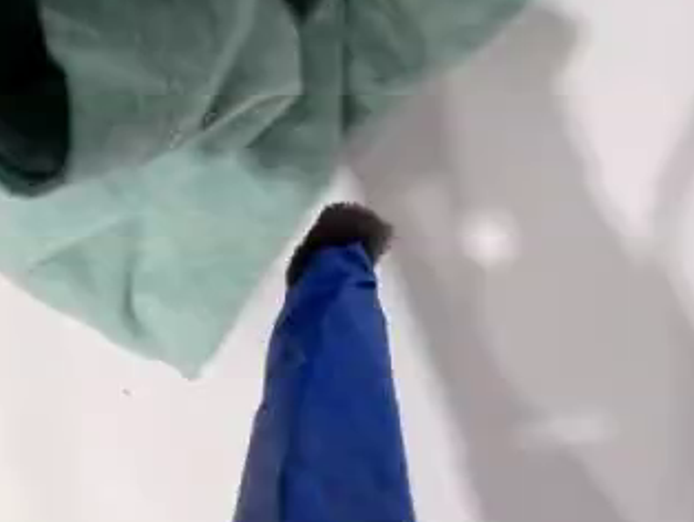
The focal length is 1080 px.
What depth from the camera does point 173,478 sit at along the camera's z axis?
319 mm

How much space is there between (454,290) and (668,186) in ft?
0.18

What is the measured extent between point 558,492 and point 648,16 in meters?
0.12

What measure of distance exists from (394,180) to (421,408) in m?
0.06

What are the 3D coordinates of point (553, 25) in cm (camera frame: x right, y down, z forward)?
(4.4, -5.0, 23.8)

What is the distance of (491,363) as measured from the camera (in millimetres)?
272

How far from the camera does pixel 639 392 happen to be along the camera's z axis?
0.861 ft

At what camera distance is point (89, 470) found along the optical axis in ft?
1.08

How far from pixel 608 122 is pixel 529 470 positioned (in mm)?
93

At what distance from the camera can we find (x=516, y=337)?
0.878 ft

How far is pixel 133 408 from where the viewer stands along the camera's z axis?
0.31 m

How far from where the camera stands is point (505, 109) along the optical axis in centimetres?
24.8

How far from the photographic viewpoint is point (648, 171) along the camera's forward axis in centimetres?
24.3

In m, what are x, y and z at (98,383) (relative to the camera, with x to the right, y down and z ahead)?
(-0.073, 0.036, 0.313)

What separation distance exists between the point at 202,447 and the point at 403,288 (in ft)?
0.27

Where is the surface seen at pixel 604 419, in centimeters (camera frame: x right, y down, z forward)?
(6.3, 3.9, 26.8)

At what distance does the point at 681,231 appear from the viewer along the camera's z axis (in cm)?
24.5

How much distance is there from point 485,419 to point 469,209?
57 millimetres
